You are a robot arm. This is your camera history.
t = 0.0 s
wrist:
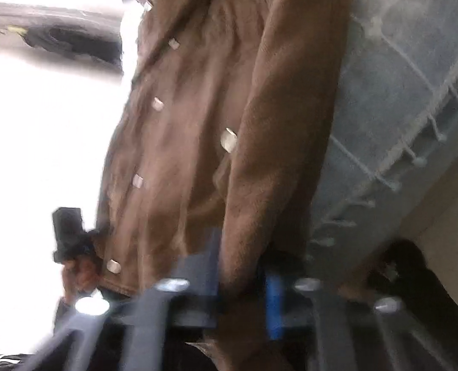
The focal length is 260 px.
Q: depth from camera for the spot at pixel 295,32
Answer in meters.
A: The camera is 0.09m from the spot at pixel 295,32.
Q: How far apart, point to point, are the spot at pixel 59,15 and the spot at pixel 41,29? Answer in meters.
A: Best guess: 0.24m.
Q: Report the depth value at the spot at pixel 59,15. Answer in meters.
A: Maybe 1.80m.
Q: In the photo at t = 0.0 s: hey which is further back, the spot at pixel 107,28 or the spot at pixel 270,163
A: the spot at pixel 107,28
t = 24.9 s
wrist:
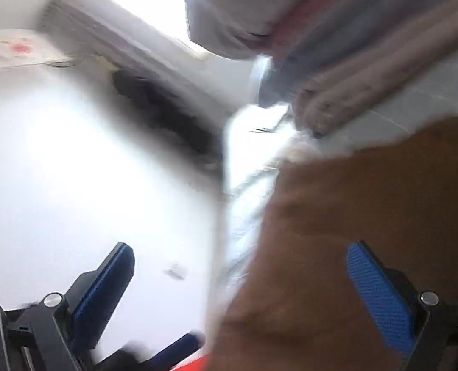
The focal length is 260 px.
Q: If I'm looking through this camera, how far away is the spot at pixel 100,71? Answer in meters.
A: It's roughly 1.86m from the lens.
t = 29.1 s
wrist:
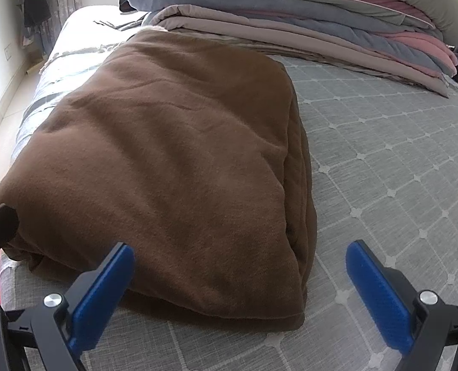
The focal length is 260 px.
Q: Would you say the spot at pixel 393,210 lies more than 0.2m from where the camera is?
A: Yes
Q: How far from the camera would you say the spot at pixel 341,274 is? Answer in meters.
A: The depth is 0.22m.
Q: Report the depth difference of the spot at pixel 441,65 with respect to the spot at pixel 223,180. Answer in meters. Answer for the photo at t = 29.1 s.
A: Roughly 0.32m farther from the camera.
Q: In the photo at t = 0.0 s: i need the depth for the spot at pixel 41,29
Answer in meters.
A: 1.75m from the camera.
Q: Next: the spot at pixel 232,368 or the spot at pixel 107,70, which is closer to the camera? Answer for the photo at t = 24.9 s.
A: Should be the spot at pixel 232,368.
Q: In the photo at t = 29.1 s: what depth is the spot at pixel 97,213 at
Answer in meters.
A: That's 0.15m.
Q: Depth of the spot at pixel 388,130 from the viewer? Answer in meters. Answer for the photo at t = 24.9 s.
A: I'd estimate 0.34m.
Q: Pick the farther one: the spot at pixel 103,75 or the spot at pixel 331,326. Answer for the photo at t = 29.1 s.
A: Probably the spot at pixel 103,75.
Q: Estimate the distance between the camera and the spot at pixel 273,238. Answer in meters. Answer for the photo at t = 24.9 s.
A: Estimated at 0.27m.
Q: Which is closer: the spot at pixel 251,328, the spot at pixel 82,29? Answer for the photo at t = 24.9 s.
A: The closer one is the spot at pixel 251,328.
